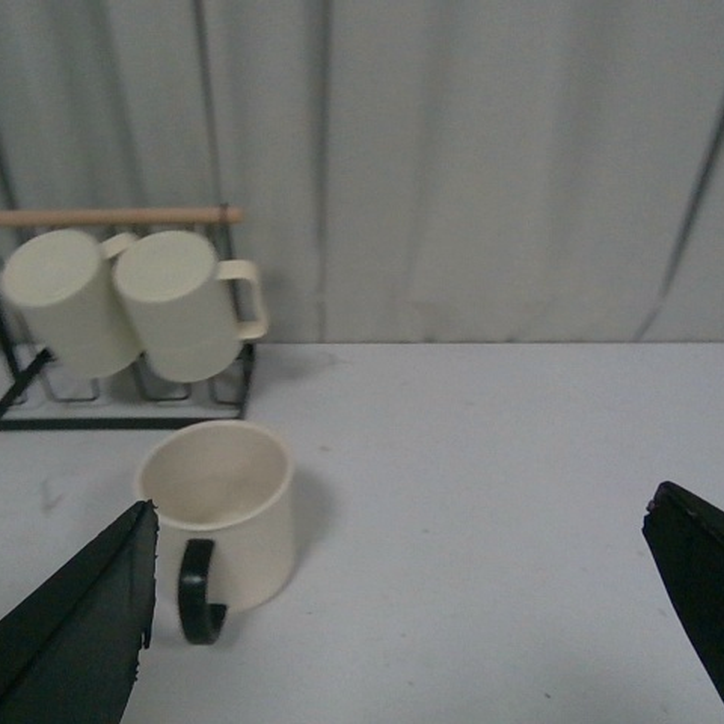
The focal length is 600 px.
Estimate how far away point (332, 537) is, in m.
0.430
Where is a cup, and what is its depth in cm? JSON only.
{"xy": [216, 478], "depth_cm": 42.4}
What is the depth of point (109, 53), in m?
0.472
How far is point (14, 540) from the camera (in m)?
0.427
